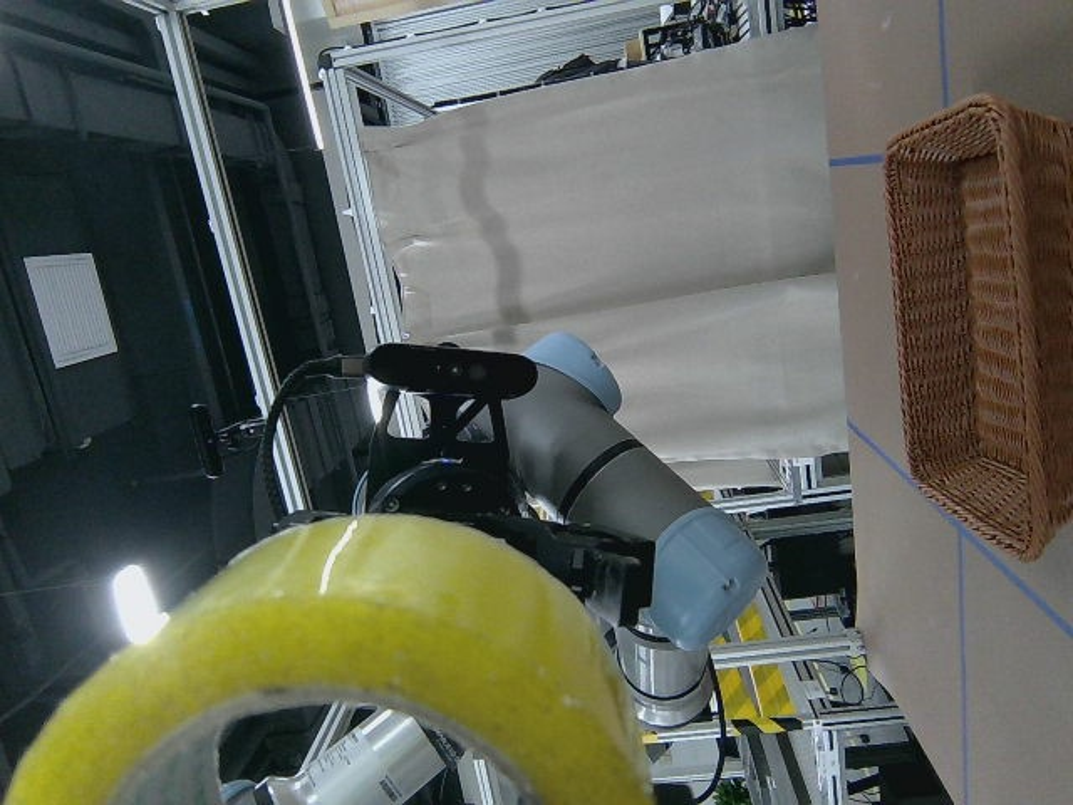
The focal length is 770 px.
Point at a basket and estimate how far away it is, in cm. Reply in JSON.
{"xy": [981, 175], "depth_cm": 67.0}
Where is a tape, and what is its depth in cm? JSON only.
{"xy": [419, 616], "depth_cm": 11.2}
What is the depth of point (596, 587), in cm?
31.8
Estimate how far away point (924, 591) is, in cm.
97.9
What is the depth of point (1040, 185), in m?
0.529
